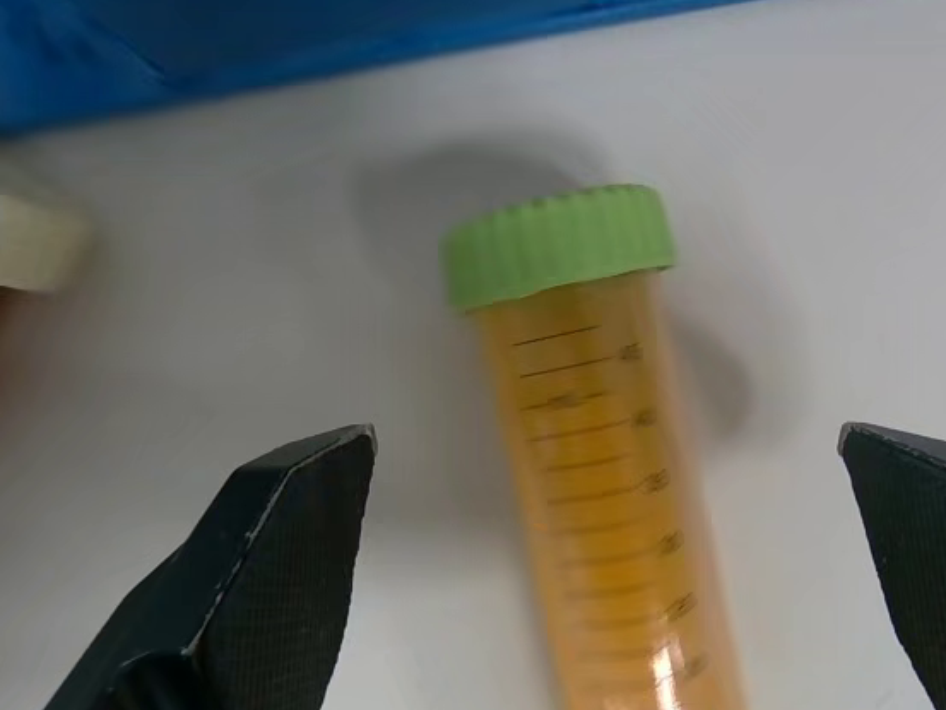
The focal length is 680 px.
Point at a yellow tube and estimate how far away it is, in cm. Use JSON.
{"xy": [579, 351], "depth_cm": 10.1}
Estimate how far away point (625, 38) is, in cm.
12.0
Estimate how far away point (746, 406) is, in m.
0.121
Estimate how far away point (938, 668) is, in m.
0.077
